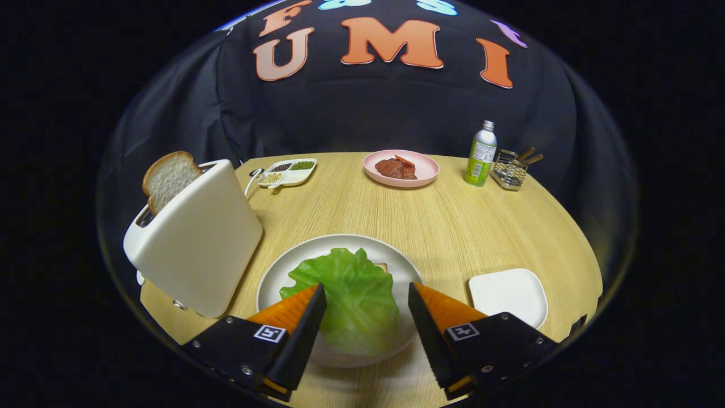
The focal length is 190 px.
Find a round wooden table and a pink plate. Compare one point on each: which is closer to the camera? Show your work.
Round wooden table: pixel (453, 227), depth: about 31.9 cm
Pink plate: pixel (422, 173), depth: about 48.7 cm
Comparison: 31.9 < 48.7
Closer: round wooden table
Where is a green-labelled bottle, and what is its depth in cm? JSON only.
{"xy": [481, 154], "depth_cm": 37.7}
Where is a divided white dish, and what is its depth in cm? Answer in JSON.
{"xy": [289, 173], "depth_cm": 47.4}
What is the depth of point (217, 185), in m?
0.17
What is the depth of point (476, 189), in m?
0.43
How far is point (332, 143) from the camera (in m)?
0.72
